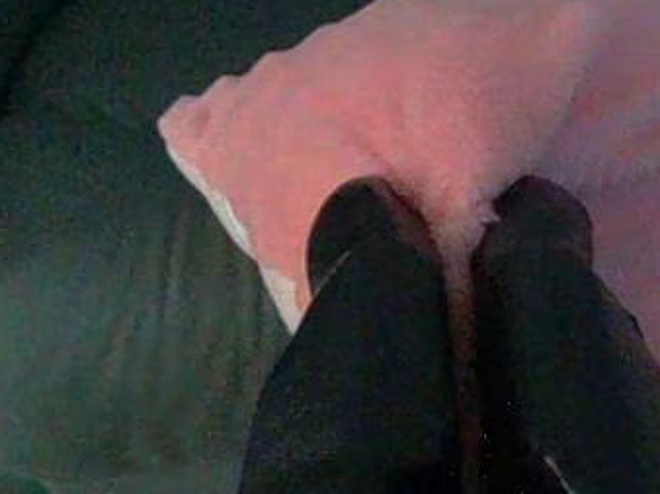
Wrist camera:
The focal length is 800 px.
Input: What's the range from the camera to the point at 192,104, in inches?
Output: 7.6
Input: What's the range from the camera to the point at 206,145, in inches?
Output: 6.8
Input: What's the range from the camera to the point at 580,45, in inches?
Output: 4.2
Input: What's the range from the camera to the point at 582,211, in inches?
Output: 3.4
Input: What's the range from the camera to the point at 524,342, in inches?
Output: 2.6
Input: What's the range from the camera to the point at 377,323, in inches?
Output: 2.6
